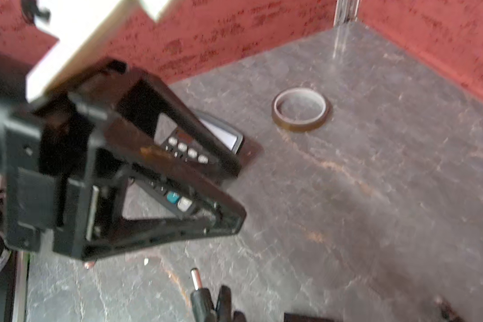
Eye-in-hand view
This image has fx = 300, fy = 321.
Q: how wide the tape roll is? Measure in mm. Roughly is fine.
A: 92 millimeters.
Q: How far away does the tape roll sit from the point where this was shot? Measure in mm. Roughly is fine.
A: 480 millimeters.
